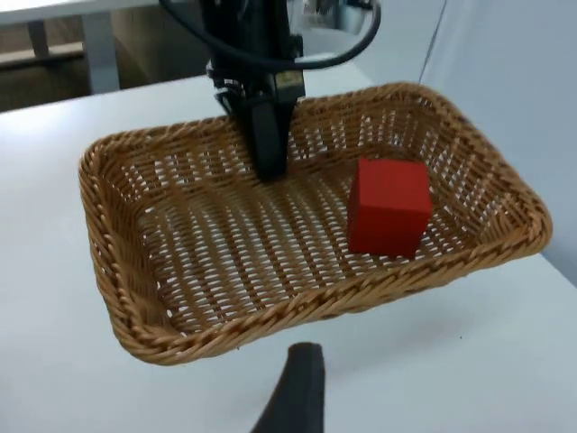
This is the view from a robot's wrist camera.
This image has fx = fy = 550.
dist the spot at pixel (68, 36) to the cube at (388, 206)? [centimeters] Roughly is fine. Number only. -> 234
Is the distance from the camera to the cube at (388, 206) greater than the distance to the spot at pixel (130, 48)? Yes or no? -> No
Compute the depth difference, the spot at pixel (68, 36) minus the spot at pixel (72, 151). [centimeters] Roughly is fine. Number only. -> 157
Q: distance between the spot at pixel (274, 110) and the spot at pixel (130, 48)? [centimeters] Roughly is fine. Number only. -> 223
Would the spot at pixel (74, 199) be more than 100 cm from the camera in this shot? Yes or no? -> No
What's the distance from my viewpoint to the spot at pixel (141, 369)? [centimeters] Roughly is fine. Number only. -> 55
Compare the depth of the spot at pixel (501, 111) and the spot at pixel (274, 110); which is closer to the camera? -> spot at pixel (274, 110)
